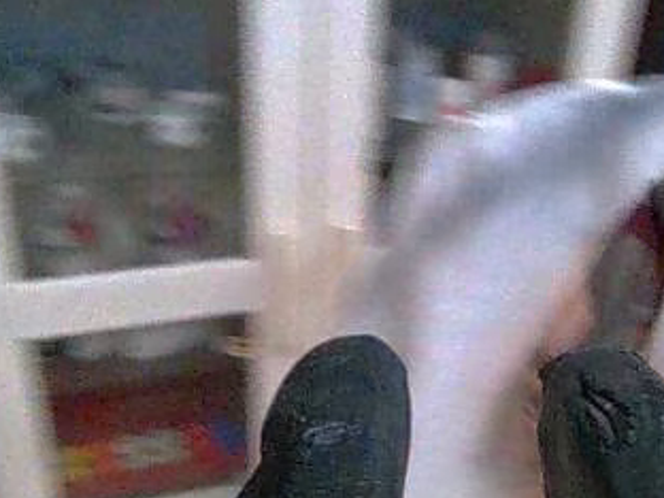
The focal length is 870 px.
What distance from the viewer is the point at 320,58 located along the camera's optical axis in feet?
2.711

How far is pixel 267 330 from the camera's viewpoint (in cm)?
92.4

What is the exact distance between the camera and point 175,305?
883 mm

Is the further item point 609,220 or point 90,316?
point 90,316

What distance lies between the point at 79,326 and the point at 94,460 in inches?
11.90

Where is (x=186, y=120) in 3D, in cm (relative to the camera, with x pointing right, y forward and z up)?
(-14.5, 90.3, 12.7)

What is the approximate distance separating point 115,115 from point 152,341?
0.237 metres

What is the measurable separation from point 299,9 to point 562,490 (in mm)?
761

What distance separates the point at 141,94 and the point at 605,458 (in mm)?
902

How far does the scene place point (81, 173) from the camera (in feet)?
2.941

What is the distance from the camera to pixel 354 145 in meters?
0.870

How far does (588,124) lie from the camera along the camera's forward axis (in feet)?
1.135

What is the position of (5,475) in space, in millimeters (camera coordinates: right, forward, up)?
(-332, 899, -233)

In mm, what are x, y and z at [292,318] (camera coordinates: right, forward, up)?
(-40, 926, -75)

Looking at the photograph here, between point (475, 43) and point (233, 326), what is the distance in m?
0.411

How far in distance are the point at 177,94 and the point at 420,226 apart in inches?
22.83

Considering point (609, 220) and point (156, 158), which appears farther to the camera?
point (156, 158)

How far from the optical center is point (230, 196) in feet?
3.015

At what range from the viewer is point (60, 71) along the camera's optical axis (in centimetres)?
90.0

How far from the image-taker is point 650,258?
330 millimetres

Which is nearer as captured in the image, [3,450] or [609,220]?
[609,220]
